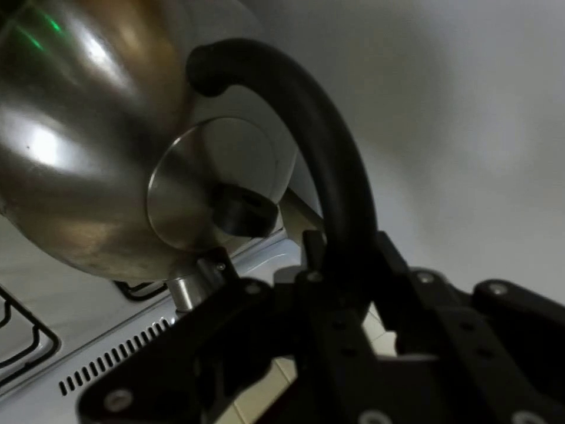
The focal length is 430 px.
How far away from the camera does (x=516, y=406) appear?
0.242ft

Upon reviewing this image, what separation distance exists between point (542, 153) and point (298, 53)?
1.028 feet

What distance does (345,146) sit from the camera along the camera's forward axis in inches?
5.27

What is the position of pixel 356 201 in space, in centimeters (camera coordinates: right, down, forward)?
(2.3, -0.3, 13.6)

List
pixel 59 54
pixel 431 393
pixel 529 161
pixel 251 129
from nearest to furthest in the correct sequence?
pixel 431 393 < pixel 59 54 < pixel 251 129 < pixel 529 161

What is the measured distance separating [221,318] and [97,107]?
10.7 cm

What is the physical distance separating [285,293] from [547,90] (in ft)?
1.019

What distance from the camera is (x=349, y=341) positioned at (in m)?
0.093

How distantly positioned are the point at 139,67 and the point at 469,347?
14.7 cm

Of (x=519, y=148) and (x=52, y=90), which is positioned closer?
(x=52, y=90)

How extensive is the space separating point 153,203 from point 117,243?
2.7cm

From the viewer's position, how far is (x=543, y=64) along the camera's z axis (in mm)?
330

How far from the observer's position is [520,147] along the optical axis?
37.3 cm

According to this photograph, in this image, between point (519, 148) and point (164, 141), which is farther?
point (519, 148)

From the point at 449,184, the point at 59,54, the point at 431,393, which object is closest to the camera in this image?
the point at 431,393

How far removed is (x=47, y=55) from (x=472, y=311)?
17.0cm

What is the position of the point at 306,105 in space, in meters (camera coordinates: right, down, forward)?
(0.007, -0.033, 0.134)

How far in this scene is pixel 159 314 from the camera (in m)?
0.611

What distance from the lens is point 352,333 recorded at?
95mm

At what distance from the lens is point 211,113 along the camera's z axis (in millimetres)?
183

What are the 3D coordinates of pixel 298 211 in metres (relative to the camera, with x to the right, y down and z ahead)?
(0.026, 0.000, 0.706)

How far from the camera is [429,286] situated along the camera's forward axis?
125 mm
